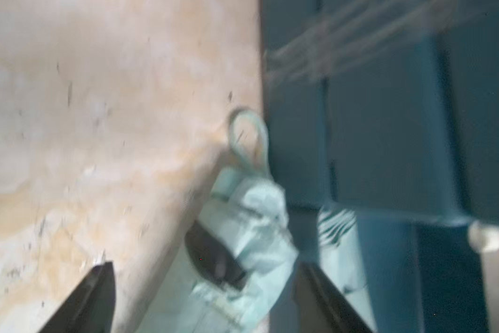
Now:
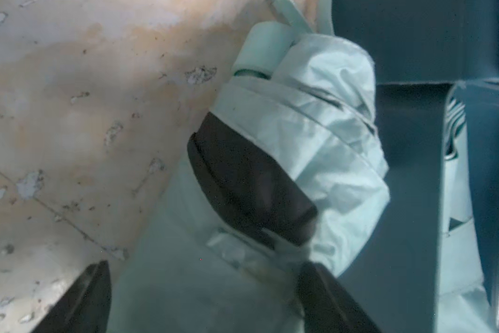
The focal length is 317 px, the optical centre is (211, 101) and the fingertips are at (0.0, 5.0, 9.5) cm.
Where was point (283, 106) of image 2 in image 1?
[232, 216]
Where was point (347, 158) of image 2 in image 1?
[265, 245]
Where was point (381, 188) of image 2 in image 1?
[284, 261]
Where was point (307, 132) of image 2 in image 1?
[240, 232]
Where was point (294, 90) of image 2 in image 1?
[238, 208]
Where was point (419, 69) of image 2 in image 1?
[309, 194]
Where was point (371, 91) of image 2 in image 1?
[282, 207]
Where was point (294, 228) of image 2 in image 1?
[236, 282]
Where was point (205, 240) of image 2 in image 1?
[191, 289]
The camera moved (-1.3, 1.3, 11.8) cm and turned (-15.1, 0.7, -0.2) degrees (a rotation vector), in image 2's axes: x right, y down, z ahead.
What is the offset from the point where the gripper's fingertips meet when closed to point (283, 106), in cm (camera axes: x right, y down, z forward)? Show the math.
In image 1: (232, 216)
Lens distortion: small
Without the rotation = (232, 216) rotated by (15.1, -0.7, 0.2) degrees = (227, 128)
Parallax in x = 227 - 283 = -56 px
Pixels from centre = 227 - 211 = 16 px
Depth = (focal length * move right - pixels from centre * move ahead) / parallax = (317 * (-1.3) - 16 * 11.8) / (-56) = (-412.1 - 188.8) / (-56) = -600.9 / (-56) = 10.7 cm
Right of the camera = (x - centre x) * depth / focal length = (283 - 211) * 10.7 / 317 = 2.4 cm
Down from the camera = (y - centre y) * depth / focal length = (106 - 101) * 10.7 / 317 = 0.2 cm
Offset = (right, down, depth) - fingertips = (2.4, 0.2, 10.7) - (0.0, 5.0, 9.5) = (2.4, -4.8, 1.2) cm
Between the fingers? no
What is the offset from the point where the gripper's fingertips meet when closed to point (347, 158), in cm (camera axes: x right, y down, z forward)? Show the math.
In image 1: (265, 245)
Lens distortion: small
Without the rotation = (265, 245) rotated by (15.1, -0.7, 0.2) degrees = (257, 153)
Parallax in x = 257 - 347 = -90 px
Pixels from centre = 257 - 211 = 46 px
Depth = (focal length * move right - pixels from centre * move ahead) / parallax = (317 * (-1.3) - 46 * 11.8) / (-90) = (-412.1 - 542.8) / (-90) = -954.9 / (-90) = 10.6 cm
Right of the camera = (x - centre x) * depth / focal length = (347 - 211) * 10.6 / 317 = 4.5 cm
Down from the camera = (y - centre y) * depth / focal length = (158 - 101) * 10.6 / 317 = 1.9 cm
Offset = (right, down, depth) - fingertips = (4.5, 1.9, 10.6) - (0.0, 5.0, 9.5) = (4.5, -3.1, 1.1) cm
Between the fingers? no
